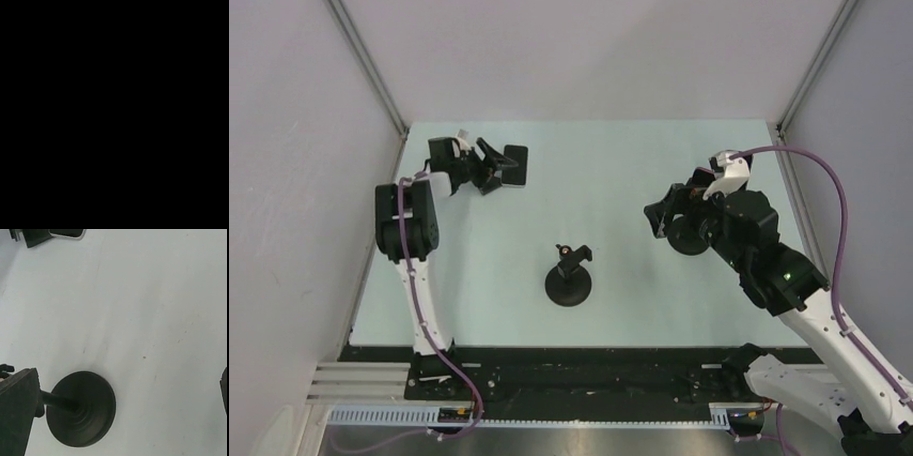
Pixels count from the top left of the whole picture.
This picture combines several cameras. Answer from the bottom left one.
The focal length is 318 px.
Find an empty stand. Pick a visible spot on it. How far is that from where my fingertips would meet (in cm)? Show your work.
Where the fingertips would meet: pixel (129, 375), depth ~ 14.9 cm
Empty stand: pixel (81, 419), depth ~ 46.1 cm
Forward = object depth - fingertip depth = 46.1 - 14.9 = 31.2 cm
Right of the fingertips ~ -7.2 cm
Down from the fingertips ~ 10.0 cm
Straight-line distance = sqrt(forward**2 + right**2 + down**2) = sqrt(31.2**2 + (-7.2)**2 + 10.0**2) = 33.5 cm
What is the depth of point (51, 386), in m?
0.516
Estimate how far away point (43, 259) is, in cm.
62.1
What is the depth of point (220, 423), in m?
0.406
